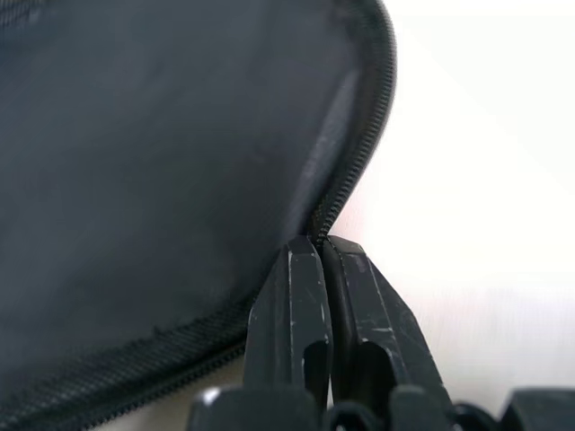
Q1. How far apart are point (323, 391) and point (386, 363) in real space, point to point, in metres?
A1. 0.014 m.

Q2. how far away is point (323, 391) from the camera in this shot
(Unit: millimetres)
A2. 64 mm.

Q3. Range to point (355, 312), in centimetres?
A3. 6.4 cm.

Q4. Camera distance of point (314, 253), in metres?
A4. 0.078 m.

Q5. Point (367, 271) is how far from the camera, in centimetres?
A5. 7.5 cm.

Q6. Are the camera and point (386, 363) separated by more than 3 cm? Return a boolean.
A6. True

